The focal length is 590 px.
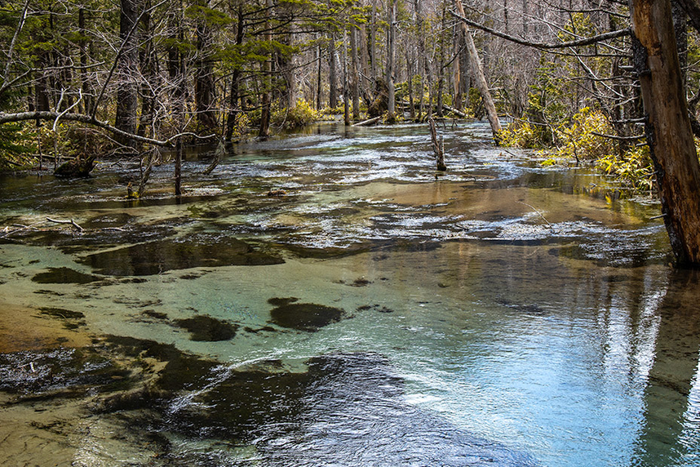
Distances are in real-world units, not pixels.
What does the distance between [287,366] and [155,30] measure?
6733 millimetres

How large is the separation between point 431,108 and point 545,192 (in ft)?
11.0

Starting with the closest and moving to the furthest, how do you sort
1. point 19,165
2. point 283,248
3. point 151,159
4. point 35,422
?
1. point 35,422
2. point 283,248
3. point 151,159
4. point 19,165

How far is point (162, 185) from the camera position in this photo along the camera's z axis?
37.5 feet

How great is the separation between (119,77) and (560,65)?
434 inches

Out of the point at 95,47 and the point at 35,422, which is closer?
the point at 35,422

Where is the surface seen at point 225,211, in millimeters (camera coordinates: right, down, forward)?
(-1915, -347, 8896)

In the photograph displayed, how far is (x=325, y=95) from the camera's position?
5391 centimetres

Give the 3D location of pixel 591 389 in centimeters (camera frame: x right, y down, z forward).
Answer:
(137, 89, 356)

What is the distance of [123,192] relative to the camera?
1059 centimetres

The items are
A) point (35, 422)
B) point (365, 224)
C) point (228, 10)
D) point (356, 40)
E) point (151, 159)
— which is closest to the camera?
point (35, 422)

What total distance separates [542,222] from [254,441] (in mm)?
5737

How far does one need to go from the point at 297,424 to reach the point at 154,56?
8.45m

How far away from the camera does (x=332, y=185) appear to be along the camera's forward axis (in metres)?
11.1

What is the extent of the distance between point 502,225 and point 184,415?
17.7 ft

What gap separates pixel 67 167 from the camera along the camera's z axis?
1241 cm

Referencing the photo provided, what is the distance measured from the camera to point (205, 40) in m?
12.6

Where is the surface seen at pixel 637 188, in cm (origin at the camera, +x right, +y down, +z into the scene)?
(446, -72, 960)

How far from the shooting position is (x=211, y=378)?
11.9 ft

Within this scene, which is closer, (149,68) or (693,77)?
(149,68)

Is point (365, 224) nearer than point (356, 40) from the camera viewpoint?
Yes

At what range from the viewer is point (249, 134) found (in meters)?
24.2

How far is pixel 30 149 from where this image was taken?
12441 mm
